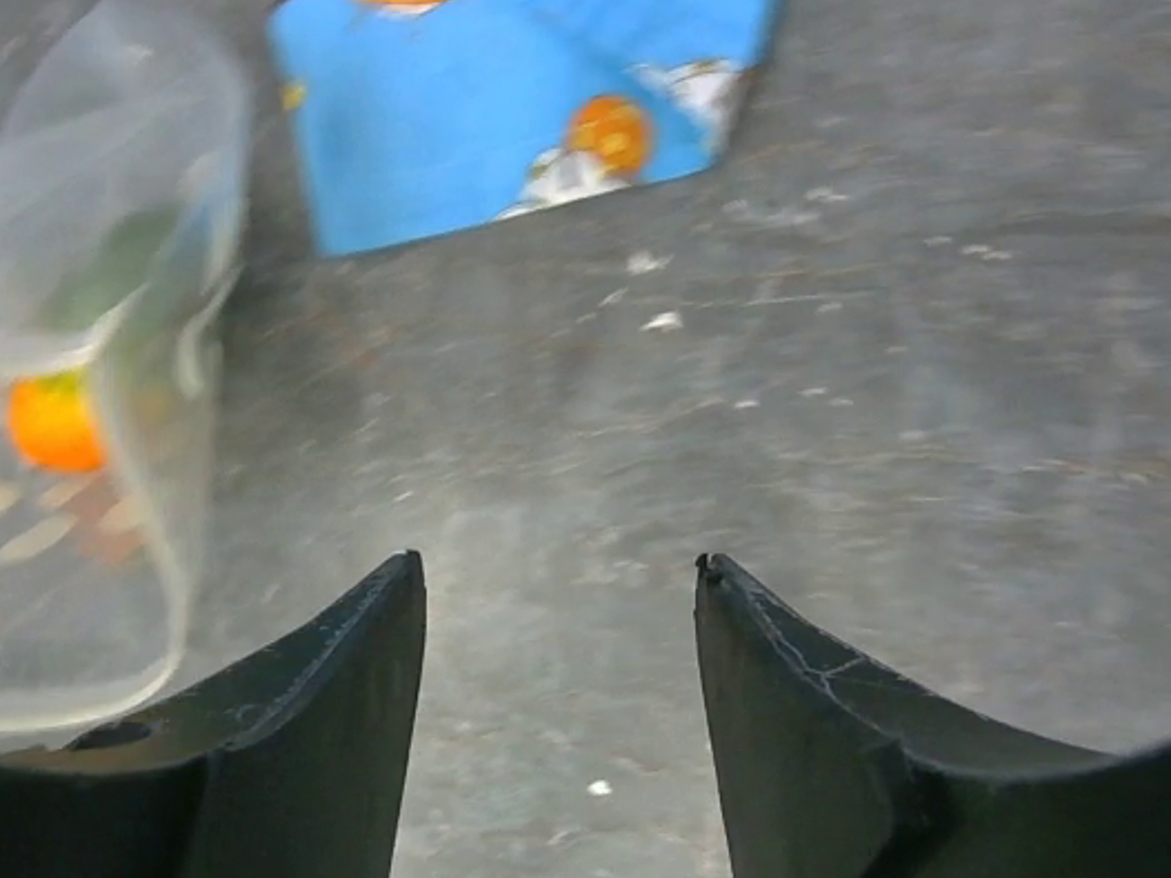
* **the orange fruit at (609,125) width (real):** 3.2 centimeters
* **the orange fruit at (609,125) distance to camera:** 33.6 centimeters
